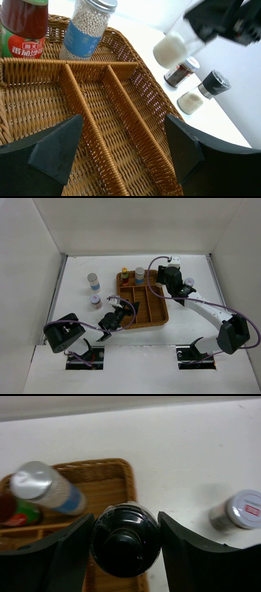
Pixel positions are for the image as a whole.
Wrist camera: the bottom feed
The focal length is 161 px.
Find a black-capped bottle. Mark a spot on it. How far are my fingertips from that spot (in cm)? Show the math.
Where the fingertips would meet: pixel (125, 516), depth ≈ 14.9 cm
Black-capped bottle: pixel (125, 544), depth ≈ 11.2 cm
Ahead = object depth - fingertip depth = 11.2 - 14.9 = -3.7 cm
Right of the fingertips ≈ 0.1 cm
Down from the fingertips ≈ 1.5 cm
Distance = √(ahead² + right² + down²) = √((-3.7)² + 0.1² + 1.5²) = 4.0 cm
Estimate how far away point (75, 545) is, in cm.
9.9
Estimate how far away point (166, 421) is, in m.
0.428
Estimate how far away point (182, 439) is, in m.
0.406
